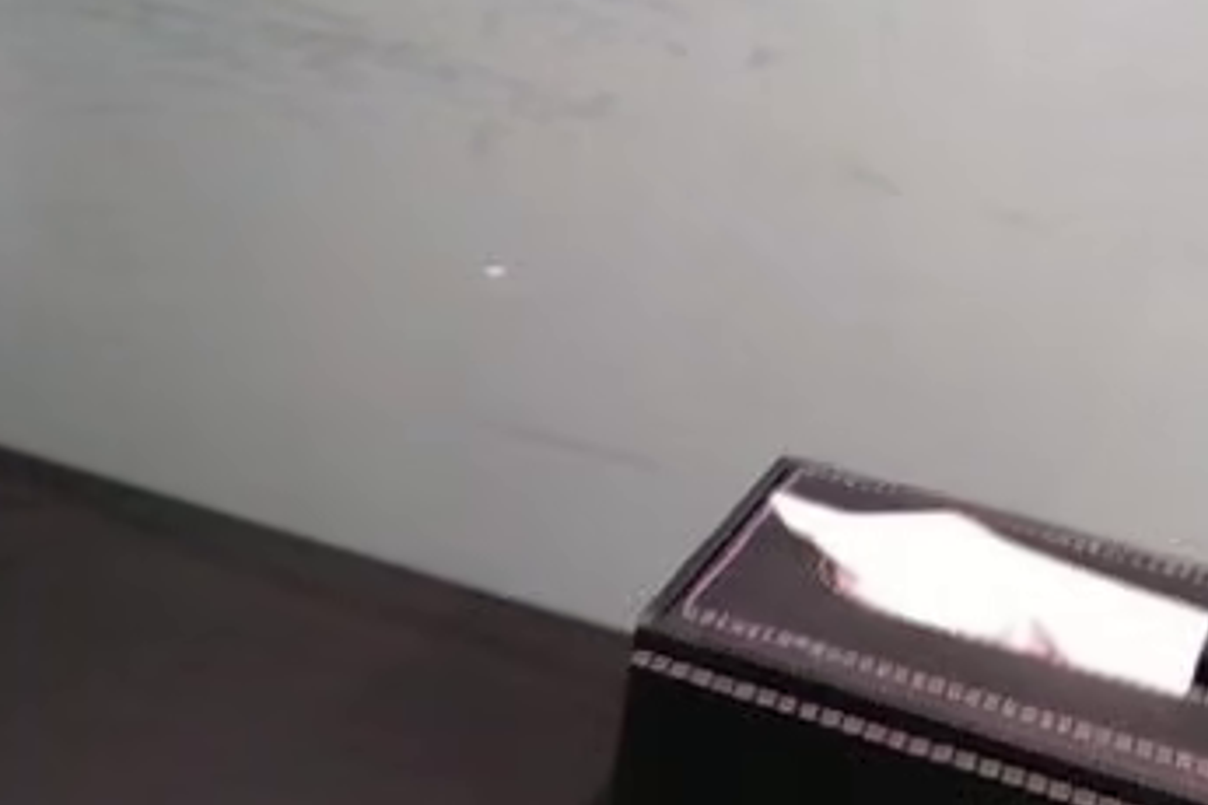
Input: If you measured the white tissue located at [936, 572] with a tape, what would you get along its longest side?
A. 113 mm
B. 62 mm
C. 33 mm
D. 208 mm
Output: A. 113 mm
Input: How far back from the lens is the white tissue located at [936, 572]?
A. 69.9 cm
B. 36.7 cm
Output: B. 36.7 cm
